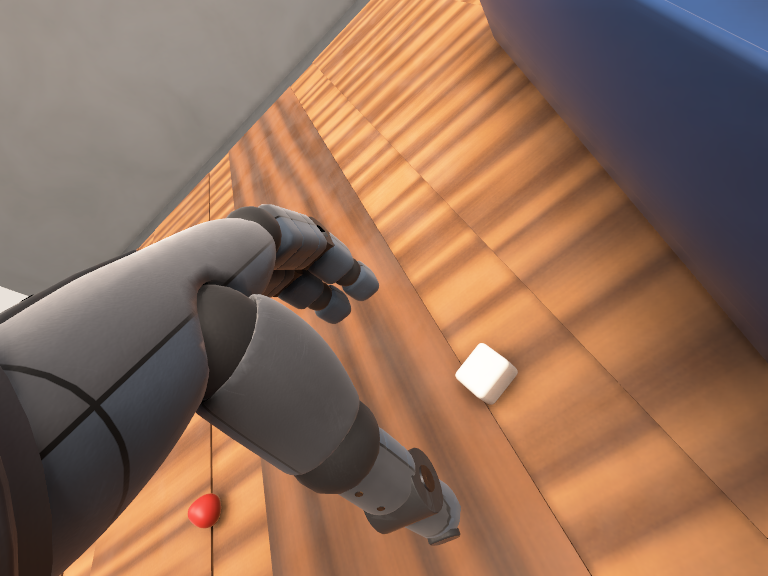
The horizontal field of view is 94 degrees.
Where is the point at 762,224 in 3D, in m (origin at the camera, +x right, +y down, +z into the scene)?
(0.110, -0.018, 0.105)

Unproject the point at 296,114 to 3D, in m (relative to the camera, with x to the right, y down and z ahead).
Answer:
(-0.147, -0.291, 0.608)

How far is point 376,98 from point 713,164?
16.60 inches

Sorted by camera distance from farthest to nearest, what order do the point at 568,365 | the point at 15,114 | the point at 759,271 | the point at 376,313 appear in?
the point at 15,114, the point at 376,313, the point at 568,365, the point at 759,271

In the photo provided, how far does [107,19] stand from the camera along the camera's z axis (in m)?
1.79

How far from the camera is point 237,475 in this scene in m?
0.30

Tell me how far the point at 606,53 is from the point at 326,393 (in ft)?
0.55

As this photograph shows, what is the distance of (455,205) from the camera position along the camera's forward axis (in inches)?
11.61

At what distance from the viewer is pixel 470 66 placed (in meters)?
0.37

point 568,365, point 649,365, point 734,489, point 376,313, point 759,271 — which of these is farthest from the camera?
point 376,313

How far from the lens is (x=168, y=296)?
2.38 inches

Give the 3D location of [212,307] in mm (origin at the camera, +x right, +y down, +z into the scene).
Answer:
(-32, 4, 67)

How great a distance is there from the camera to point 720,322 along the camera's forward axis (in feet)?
0.54

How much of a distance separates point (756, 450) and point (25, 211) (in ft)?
10.29

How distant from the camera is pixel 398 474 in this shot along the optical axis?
9.3 centimetres

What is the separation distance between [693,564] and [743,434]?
54 millimetres

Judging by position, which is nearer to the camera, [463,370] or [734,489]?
[734,489]

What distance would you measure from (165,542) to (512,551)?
0.30 m

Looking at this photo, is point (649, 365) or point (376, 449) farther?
point (649, 365)

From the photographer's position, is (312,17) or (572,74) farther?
(312,17)

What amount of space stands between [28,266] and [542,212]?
3273 millimetres

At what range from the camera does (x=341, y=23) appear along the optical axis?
2.04 m

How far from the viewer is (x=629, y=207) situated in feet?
0.69
